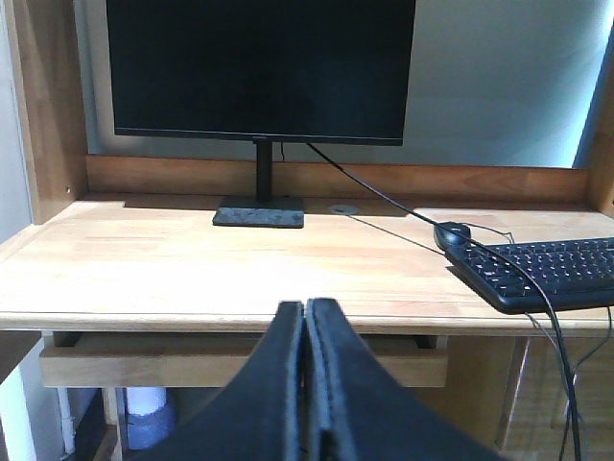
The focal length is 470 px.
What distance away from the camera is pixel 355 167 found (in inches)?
42.91

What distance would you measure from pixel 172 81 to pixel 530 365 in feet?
2.480

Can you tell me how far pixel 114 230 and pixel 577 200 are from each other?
1037 millimetres

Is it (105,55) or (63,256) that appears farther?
(105,55)

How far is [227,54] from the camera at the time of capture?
0.853m

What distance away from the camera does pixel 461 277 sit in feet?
2.456

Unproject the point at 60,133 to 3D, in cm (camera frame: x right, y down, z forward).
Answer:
(-47.5, -15.5, 92.3)

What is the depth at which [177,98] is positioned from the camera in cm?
87.5

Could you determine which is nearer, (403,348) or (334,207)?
(403,348)

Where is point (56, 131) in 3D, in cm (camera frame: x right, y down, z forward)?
(-47.5, -15.7, 90.6)

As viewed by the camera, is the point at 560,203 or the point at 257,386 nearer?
the point at 257,386

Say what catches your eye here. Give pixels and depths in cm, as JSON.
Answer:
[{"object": "keyboard", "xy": [547, 274], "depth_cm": 69.3}, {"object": "mouse", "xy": [451, 233], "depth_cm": 83.5}, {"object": "monitor", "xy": [260, 67], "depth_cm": 86.3}]

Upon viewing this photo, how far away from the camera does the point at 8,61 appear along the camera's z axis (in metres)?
0.775

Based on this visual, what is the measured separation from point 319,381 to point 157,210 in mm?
927

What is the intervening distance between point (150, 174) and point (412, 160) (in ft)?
2.025

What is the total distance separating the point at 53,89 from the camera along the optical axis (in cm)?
88.3

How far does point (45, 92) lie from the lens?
857 millimetres

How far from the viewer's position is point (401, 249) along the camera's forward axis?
850mm
